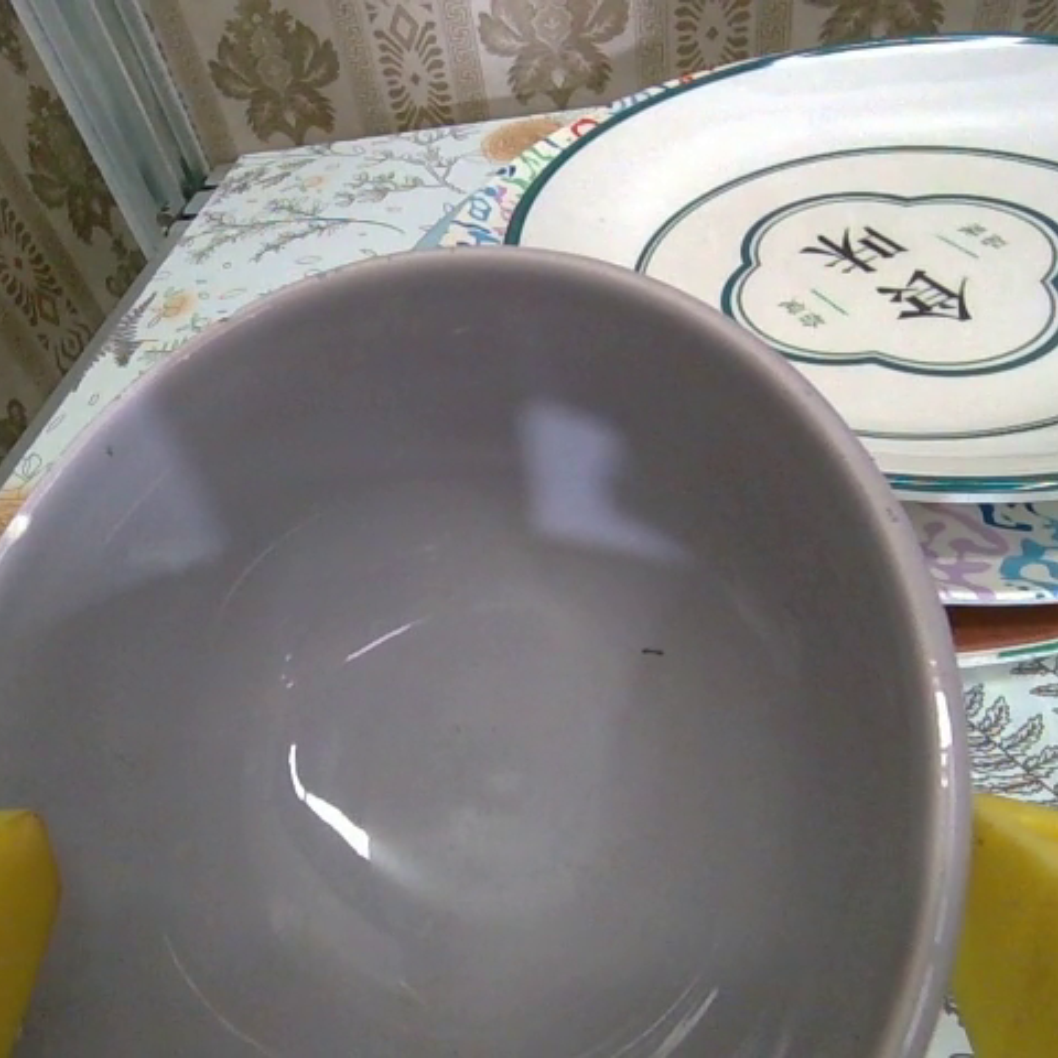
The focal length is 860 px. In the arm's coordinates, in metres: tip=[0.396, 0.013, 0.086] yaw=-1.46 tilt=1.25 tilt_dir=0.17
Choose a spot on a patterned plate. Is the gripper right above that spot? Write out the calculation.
Patterned plate: pixel (951, 270)
Going straight down, the gripper lands at: (516, 932)
Error right in the picture ≈ 0.118 m
Error up in the picture ≈ 0.159 m
Picture right, in the arm's axes = (cos(yaw), sin(yaw)) = (cos(-1.46), sin(-1.46)) = (0.111, -0.994)
Picture up, in the arm's axes = (-sin(yaw), cos(yaw)) = (0.994, 0.111)
Move = error right × picture right + error up × picture up = 0.118 × (0.111, -0.994) + 0.159 × (0.994, 0.111) = (0.171, -0.100) m
Goal = tip + move = (0.396, 0.013) + (0.171, -0.100) = (0.567, -0.087) m
Distance to move = √(0.171² + (-0.100)²) = 0.198 m
Lined up (within 0.02 m)? 0.198 ≥ 0.02, so no
